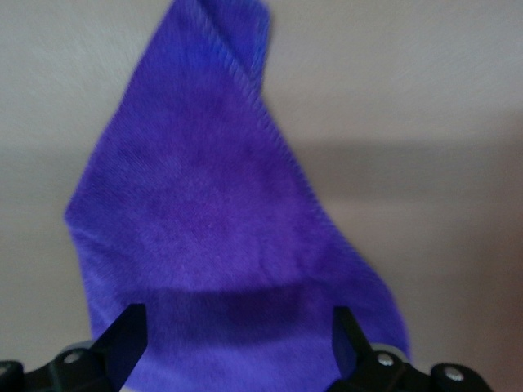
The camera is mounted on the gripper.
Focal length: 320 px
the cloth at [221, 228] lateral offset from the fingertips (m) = left 0.011
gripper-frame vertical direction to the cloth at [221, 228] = up
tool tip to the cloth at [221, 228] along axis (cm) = 0.8
